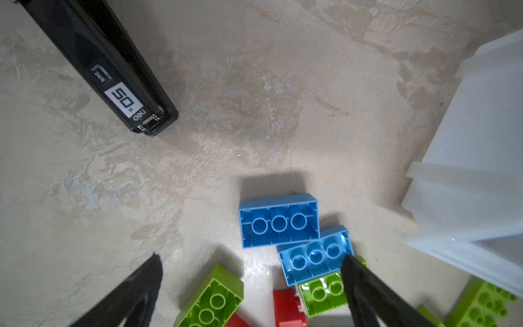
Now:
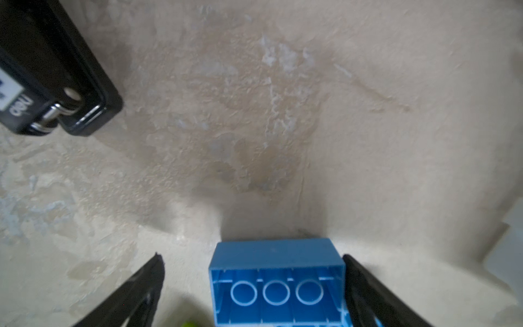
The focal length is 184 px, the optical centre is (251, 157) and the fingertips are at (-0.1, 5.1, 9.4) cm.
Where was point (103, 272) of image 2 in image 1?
[157, 232]
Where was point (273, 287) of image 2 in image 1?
[277, 220]
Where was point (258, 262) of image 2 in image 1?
[268, 204]
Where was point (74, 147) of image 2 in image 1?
[143, 143]
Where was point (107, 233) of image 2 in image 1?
[162, 203]
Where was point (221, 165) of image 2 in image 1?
[240, 151]
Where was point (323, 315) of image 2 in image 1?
[307, 235]
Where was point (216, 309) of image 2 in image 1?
[243, 238]
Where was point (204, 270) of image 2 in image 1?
[230, 222]
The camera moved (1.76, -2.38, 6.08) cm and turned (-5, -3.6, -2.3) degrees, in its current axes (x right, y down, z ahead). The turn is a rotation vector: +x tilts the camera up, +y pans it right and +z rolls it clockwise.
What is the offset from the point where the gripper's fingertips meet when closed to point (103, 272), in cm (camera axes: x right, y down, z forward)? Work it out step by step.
Match in image 1: (157, 232)
Lens distortion: small
Without the rotation = (157, 232) rotated by (5, 3.6, 2.3) degrees = (171, 209)
Parallax in x = 171 − 103 = 68 px
Pixels from centre = 171 − 251 = -80 px
Depth = (focal length × move right − pixels from centre × move ahead) ÷ parallax = (184 × 1.76 − (-80) × 6.08) ÷ 68 = (323.84 − (-486.4)) ÷ 68 = 810.24 ÷ 68 = 11.9 cm
Right of the camera ≈ -9.6 cm
Down from the camera ≈ 7.0 cm
Offset = (right, down, depth) − fingertips = (-9.6, 7.0, 11.9) − (-0.1, 5.1, 9.4) = (-9.5, 1.9, 2.5) cm
If I closed now, would that point be between the fingertips? no
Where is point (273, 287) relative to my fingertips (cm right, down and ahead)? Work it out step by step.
Match in image 1: (277, 220)
Lens distortion: small
Without the rotation = (277, 220) rotated by (5, 3.6, 2.3) degrees = (286, 204)
Parallax in y = 204 − 287 = -83 px
Pixels from centre = 204 − 157 = 47 px
Depth = (focal length × move down − pixels from centre × move ahead) ÷ parallax = (184 × (-2.38) − 47 × 6.08) ÷ (-83) = (-437.92 − 285.76) ÷ (-83) = -723.68 ÷ (-83) = 8.7 cm
Right of the camera ≈ 1.1 cm
Down from the camera ≈ 5.8 cm
Offset = (right, down, depth) − fingertips = (1.1, 5.8, 8.7) − (-0.1, 5.1, 9.4) = (1.2, 0.7, -0.7) cm
If I closed now, would that point be between the fingertips? yes
